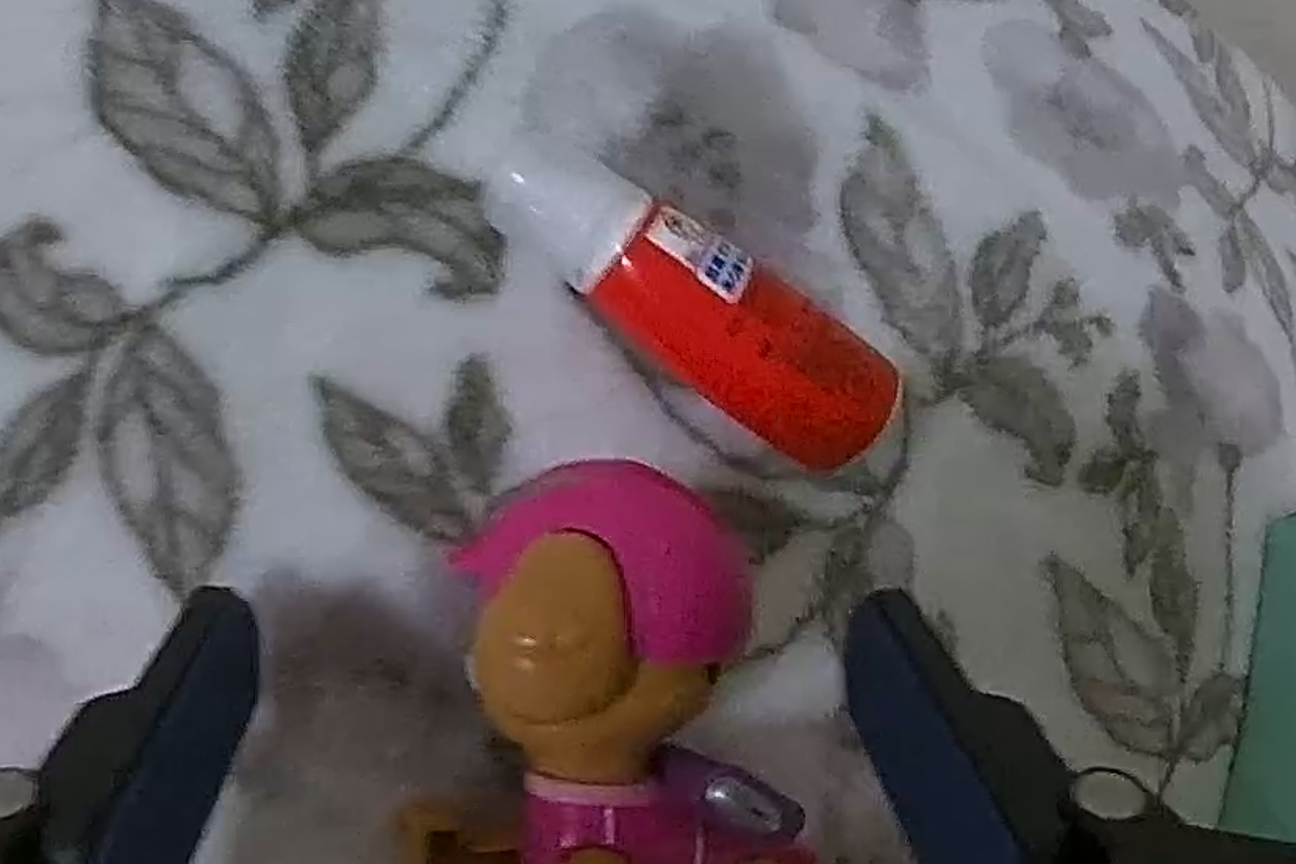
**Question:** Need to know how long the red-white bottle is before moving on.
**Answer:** around 3.0 in

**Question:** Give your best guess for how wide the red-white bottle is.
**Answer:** Somewhere near 0.9 in.

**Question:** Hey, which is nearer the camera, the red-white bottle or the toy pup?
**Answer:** It looks like the toy pup is nearer.

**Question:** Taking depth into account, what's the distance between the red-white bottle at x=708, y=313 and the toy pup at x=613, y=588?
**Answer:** approx 2.1 in

